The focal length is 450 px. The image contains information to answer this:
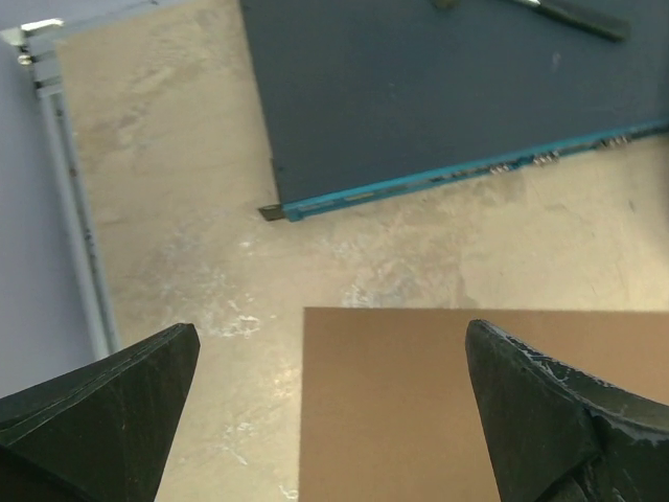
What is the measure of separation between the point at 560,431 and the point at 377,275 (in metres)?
0.314

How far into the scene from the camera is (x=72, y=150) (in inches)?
17.40

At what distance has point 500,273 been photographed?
1.277 ft

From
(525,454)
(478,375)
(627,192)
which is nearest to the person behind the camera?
(525,454)

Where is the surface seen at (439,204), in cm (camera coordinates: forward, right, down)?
(40.3, 9.5, -4.2)

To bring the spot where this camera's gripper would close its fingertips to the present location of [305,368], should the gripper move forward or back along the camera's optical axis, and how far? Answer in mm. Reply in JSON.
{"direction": "forward", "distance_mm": 237}

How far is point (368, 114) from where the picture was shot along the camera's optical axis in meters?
0.375

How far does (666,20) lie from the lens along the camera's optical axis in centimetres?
37.4

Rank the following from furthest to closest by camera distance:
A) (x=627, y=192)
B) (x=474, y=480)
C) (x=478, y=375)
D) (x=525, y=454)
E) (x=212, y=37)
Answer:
(x=212, y=37)
(x=627, y=192)
(x=474, y=480)
(x=478, y=375)
(x=525, y=454)

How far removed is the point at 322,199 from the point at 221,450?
226 mm

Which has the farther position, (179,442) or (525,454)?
(179,442)

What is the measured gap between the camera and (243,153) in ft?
1.385

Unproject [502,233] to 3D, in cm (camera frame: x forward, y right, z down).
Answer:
(39.5, 15.0, -1.5)

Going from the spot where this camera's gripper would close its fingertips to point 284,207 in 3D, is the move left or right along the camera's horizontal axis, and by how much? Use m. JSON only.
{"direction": "left", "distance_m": 0.039}

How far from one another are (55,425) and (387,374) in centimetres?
32.4

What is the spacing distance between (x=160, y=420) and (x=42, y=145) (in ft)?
1.436

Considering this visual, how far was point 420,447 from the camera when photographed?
36.8 cm

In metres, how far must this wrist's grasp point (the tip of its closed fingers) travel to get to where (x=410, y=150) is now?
0.254

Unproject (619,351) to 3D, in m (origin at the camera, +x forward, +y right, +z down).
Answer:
(0.371, 0.245, 0.087)

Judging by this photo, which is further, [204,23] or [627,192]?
[204,23]

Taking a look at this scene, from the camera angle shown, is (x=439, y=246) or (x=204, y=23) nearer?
(x=439, y=246)

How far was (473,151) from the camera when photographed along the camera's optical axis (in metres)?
0.365

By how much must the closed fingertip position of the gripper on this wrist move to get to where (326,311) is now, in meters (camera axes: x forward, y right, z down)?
(0.244, -0.005, 0.026)

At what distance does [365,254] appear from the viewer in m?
0.399

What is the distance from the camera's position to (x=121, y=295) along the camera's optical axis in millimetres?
406

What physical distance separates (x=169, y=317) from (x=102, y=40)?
11.16 inches

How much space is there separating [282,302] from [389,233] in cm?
11.2
